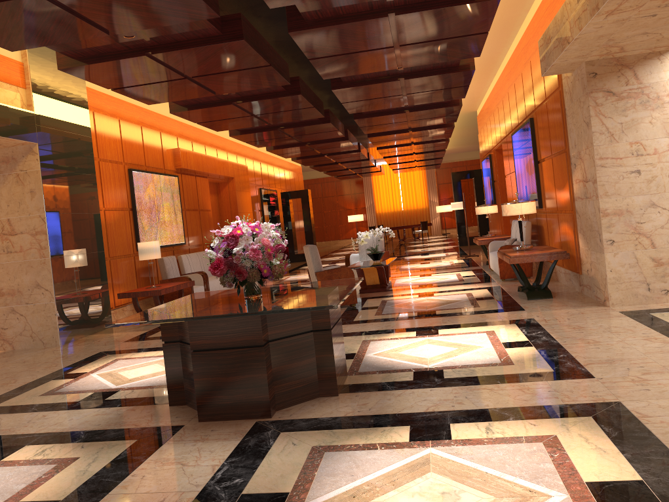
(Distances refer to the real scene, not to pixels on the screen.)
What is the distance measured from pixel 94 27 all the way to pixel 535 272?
26.1ft

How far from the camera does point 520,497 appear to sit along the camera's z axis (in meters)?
2.55

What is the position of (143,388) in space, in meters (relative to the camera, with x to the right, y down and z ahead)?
(-1.67, 1.20, 5.13)

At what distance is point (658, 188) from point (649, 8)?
7.53 feet

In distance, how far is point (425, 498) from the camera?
2.64 metres

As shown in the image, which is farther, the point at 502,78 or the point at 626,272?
the point at 502,78

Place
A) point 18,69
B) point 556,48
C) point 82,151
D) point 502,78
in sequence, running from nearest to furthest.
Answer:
point 556,48 < point 18,69 < point 82,151 < point 502,78

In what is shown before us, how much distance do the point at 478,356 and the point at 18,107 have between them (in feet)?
21.5

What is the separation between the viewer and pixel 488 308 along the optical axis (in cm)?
718

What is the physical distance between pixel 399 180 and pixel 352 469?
28.6 m

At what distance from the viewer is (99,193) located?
30.2 feet

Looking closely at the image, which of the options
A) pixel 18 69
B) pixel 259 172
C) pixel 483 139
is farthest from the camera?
pixel 259 172

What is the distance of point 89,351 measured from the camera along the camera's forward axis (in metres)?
7.22

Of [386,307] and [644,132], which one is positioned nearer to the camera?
[644,132]

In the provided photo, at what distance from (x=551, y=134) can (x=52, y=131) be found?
6982 millimetres

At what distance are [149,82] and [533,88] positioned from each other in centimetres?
568

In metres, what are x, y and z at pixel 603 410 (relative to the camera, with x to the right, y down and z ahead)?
(1.58, 0.93, 3.45)

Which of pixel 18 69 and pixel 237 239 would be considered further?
pixel 18 69

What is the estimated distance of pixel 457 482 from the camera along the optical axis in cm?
276

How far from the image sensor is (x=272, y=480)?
299cm

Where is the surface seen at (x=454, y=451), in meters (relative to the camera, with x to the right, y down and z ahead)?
(0.63, 1.05, 3.10)

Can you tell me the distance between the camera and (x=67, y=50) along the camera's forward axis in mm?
6088

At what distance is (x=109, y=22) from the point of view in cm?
518
